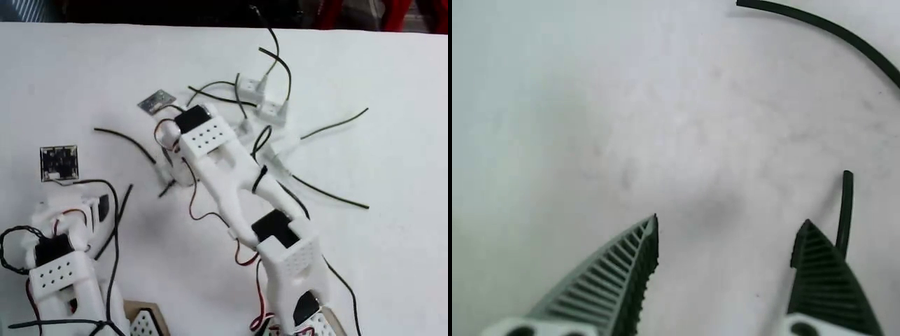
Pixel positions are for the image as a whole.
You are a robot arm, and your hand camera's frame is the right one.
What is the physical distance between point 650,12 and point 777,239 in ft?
0.541

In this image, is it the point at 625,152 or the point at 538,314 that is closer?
the point at 538,314

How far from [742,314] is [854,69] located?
143 mm

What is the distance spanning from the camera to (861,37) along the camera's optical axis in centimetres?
17.7

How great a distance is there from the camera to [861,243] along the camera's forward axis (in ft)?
0.500

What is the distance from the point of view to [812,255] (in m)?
0.105

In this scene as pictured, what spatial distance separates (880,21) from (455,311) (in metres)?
0.301

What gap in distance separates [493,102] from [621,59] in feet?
0.321

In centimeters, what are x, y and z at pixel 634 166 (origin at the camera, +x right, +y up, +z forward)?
(-2.5, 0.1, 18.9)

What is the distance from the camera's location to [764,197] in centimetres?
16.8

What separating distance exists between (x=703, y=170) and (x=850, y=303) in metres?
0.104

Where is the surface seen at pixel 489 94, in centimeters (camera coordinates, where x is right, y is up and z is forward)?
(-13.3, 5.3, 22.7)

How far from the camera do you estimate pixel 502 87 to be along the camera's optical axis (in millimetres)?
226

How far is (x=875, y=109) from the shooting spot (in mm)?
166

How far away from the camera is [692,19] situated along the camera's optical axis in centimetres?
20.5

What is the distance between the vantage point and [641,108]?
19.7 cm

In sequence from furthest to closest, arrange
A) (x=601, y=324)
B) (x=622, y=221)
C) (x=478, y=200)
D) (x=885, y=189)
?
1. (x=478, y=200)
2. (x=622, y=221)
3. (x=885, y=189)
4. (x=601, y=324)

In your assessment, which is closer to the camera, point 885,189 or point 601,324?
point 601,324

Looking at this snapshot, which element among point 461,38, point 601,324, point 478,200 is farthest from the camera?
point 461,38

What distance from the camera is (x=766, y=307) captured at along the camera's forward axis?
6.09 inches

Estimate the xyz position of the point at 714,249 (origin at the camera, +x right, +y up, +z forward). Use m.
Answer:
(0.020, -0.043, 0.167)

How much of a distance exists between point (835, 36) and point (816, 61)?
0.018 meters

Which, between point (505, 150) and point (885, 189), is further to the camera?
point (505, 150)
